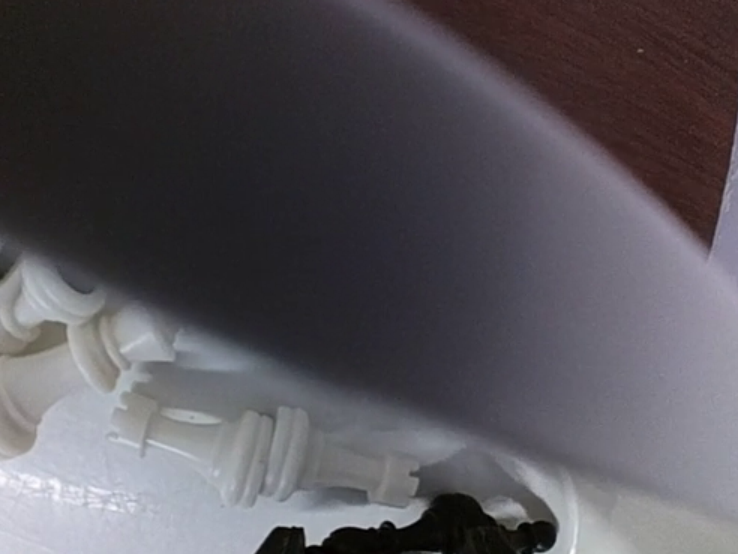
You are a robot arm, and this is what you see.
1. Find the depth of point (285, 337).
0.089 metres.
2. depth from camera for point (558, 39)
0.094 metres.
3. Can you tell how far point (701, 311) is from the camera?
0.126 metres.
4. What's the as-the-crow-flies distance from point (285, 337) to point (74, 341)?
0.037 metres.
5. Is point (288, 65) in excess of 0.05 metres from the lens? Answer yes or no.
Yes.
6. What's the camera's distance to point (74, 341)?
0.070 metres.
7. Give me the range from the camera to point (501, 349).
0.105 metres.
